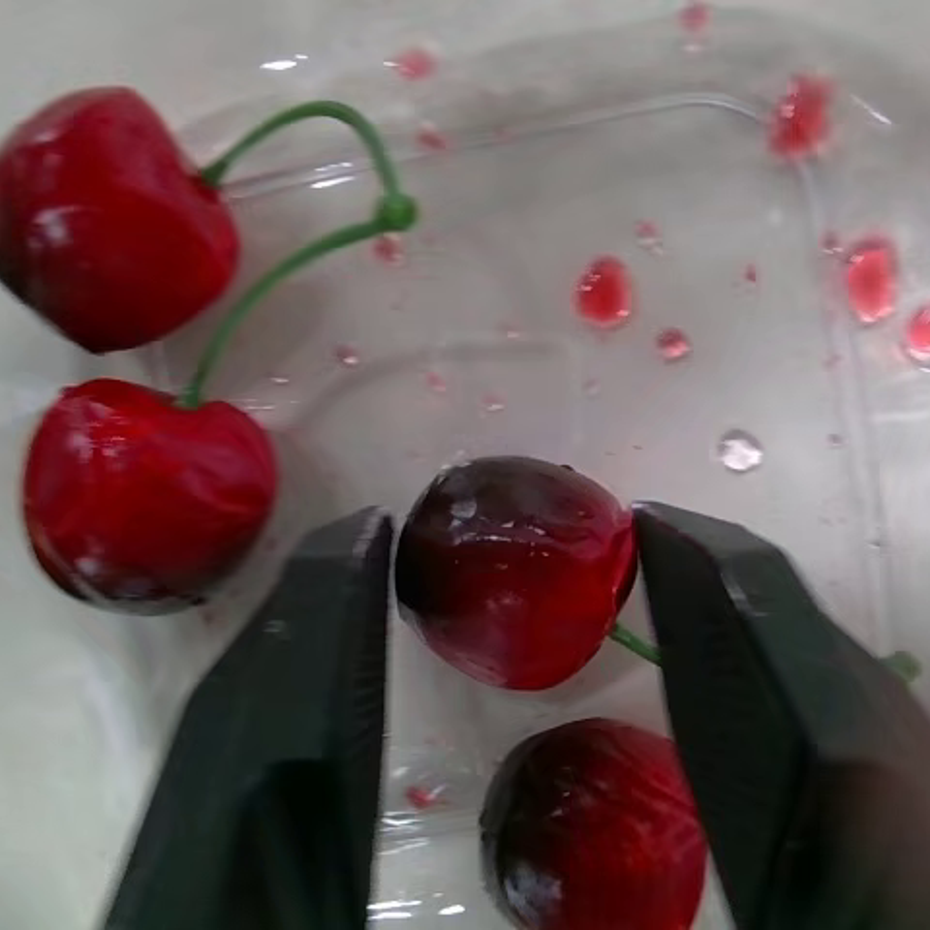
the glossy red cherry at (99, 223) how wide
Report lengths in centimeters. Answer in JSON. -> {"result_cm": 2.8}
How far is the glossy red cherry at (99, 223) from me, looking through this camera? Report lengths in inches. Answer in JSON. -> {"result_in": 3.6}
